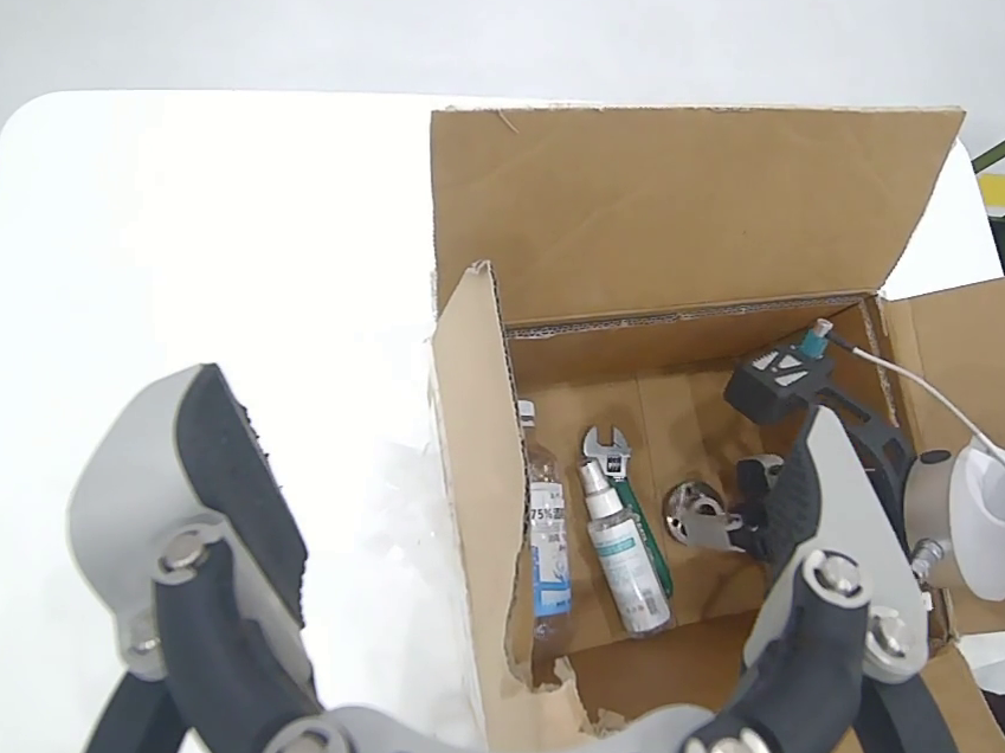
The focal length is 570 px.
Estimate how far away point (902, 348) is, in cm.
37.5
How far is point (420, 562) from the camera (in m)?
0.446
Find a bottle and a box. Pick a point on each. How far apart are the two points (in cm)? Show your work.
Bottle: at (640, 599), depth ≈ 43.6 cm
Box: at (614, 256), depth ≈ 31.0 cm
Offset in the image plane ≈ 24.0 cm
Depth offset = 43.6 - 31.0 = 12.6 cm
Straight-line distance = √(offset in the image plane² + depth offset²) = √(24.0² + 12.6²) = 27.1 cm
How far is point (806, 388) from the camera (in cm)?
32.8
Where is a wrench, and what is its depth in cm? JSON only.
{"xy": [614, 456], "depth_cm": 48.3}
